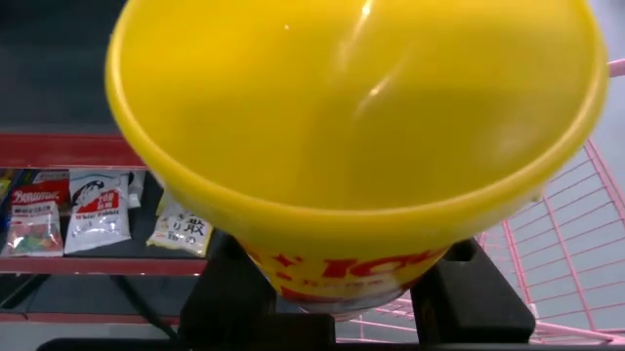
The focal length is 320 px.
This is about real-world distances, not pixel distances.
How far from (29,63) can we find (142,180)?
414 mm

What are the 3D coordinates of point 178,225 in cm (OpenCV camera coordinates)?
(-29.0, 10.9, 69.7)

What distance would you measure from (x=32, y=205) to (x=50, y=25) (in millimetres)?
461

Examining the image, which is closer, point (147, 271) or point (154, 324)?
point (147, 271)

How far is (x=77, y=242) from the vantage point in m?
0.69

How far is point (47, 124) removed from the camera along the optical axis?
1.083 feet

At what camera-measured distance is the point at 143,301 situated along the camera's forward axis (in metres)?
1.02

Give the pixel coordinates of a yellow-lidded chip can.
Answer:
(356, 146)

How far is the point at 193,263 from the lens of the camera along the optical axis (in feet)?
2.25

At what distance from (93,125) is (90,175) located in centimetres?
49.7

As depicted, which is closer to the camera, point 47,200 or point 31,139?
point 31,139

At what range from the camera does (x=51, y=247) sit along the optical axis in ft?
2.26

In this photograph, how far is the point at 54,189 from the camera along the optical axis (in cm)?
72.1

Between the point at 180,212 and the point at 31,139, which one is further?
the point at 180,212

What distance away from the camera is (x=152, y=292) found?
1030 mm

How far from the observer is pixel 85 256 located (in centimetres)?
68.8

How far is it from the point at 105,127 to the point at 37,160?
0.296 feet

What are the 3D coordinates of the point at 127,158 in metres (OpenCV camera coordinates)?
(-0.194, -0.018, 0.337)
